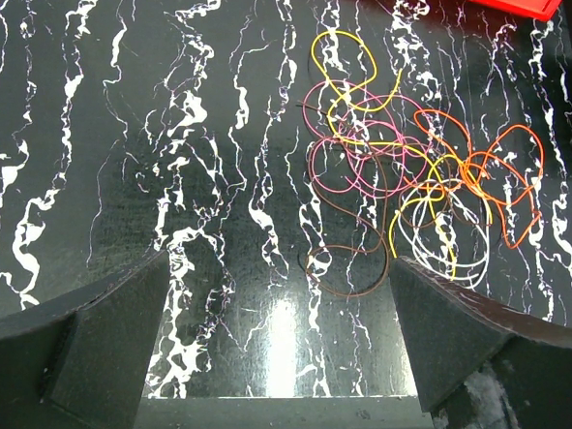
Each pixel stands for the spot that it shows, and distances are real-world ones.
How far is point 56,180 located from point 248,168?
0.618 feet

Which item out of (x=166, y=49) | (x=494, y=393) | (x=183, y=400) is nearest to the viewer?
(x=494, y=393)

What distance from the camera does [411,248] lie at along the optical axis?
1.401 feet

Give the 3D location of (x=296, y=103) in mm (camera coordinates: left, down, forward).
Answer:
(-12, -130, 442)

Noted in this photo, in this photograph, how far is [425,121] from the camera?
47.5 centimetres

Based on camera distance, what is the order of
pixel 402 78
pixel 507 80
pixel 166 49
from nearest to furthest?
pixel 166 49, pixel 402 78, pixel 507 80

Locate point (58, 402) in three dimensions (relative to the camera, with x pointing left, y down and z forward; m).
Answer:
(0.045, 0.037, 0.074)

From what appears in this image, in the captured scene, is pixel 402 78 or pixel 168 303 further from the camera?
pixel 402 78

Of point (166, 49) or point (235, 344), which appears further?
point (166, 49)

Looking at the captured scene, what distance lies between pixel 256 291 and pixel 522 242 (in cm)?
33.4

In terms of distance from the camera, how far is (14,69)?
0.382m

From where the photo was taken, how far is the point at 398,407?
385 mm

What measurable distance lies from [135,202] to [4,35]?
0.225 m

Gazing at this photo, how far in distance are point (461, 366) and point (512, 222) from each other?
1.455ft

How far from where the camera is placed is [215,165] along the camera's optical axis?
15.85 inches

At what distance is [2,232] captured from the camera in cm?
34.3

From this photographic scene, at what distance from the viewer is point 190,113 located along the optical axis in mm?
411

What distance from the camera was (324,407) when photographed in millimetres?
370

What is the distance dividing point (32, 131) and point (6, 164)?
4.0 cm

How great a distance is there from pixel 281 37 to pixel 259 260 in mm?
275

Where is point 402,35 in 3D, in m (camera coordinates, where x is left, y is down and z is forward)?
(-0.156, -0.240, 0.502)

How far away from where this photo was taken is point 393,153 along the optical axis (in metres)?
0.453

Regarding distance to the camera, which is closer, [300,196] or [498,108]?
[300,196]
